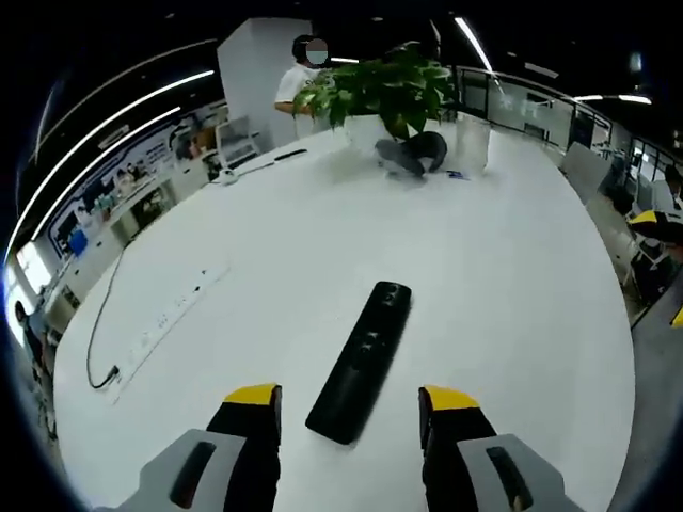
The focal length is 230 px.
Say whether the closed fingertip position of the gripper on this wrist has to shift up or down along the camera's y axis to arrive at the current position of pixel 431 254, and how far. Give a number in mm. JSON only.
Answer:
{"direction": "up", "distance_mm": 74}

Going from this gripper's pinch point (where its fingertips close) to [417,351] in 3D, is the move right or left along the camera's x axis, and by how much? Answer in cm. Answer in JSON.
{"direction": "right", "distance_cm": 5.9}

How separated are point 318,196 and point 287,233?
0.118 m

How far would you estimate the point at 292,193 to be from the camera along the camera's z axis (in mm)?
437

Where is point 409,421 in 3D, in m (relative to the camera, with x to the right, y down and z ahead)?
(0.043, 0.113, 0.142)

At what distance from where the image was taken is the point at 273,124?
1.919m

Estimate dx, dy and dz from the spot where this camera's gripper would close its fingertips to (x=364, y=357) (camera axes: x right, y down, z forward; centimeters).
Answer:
(1.1, 1.7, 4.9)

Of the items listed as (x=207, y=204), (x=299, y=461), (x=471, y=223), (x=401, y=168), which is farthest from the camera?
(x=207, y=204)

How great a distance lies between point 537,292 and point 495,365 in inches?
4.57

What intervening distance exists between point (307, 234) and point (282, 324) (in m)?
0.153

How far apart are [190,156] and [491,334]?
8.841ft

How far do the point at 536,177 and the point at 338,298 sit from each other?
64.1cm

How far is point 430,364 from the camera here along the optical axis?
0.569ft

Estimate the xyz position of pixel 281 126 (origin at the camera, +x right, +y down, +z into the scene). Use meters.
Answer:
(-0.754, -1.540, 1.904)

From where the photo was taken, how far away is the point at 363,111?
0.401m

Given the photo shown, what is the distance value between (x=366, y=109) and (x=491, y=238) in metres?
0.367

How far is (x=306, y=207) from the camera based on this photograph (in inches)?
15.14

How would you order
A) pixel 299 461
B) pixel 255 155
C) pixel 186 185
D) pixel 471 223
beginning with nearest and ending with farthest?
pixel 299 461 < pixel 471 223 < pixel 186 185 < pixel 255 155

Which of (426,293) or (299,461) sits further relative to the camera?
(426,293)

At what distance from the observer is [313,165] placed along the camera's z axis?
555mm

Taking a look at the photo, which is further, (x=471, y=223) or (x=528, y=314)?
(x=471, y=223)

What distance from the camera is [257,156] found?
6.705 ft

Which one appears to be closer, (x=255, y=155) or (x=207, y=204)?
(x=207, y=204)

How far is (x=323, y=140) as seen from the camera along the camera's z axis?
2.599 ft

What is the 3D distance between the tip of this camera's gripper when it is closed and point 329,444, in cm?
8.2

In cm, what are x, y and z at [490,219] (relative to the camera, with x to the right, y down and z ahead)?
(22.0, -8.8, 30.8)

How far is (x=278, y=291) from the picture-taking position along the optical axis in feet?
0.824
